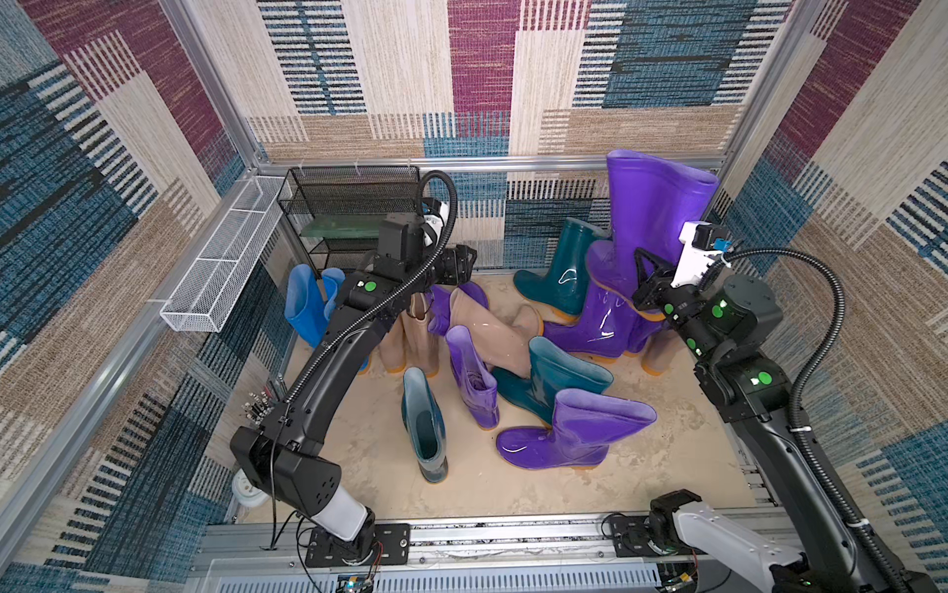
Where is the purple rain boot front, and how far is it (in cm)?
(602, 415), 63.7 cm
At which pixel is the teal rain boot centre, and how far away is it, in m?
(554, 368), 0.712 m
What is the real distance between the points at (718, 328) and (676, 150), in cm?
68.9
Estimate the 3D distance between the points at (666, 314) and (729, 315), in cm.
10.0
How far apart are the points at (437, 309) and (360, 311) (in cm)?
37.2
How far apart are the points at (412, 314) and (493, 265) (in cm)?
68.7
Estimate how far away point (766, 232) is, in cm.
85.6
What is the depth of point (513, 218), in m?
1.127
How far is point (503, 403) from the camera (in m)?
0.936
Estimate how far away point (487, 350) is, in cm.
86.6
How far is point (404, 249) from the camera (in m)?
0.533
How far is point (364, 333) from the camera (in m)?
0.479
